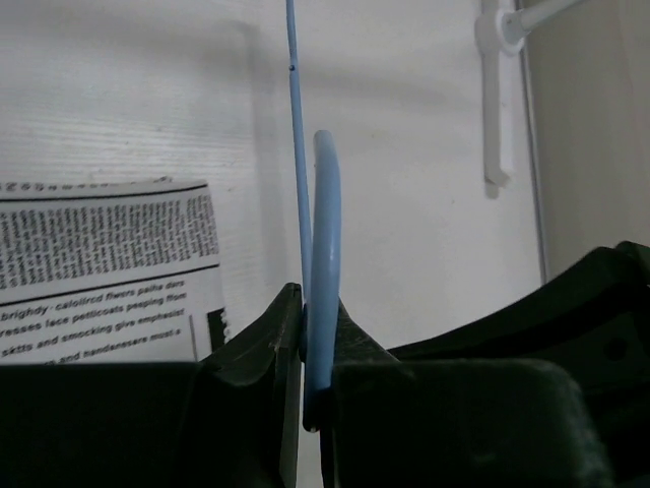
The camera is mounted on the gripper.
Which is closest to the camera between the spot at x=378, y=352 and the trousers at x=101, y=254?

Checking the spot at x=378, y=352 against the trousers at x=101, y=254, the one with less depth is the spot at x=378, y=352.

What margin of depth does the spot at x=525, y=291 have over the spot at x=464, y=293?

The offset in depth of the spot at x=525, y=291 relative to the spot at x=464, y=293 is 8.1 cm.

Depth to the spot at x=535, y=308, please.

The camera's distance to the spot at x=535, y=308 comes out to 16.0 cm.

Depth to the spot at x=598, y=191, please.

Looking through the camera, the spot at x=598, y=191 is about 53.1 cm away.

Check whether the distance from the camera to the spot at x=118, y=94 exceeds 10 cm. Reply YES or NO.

YES

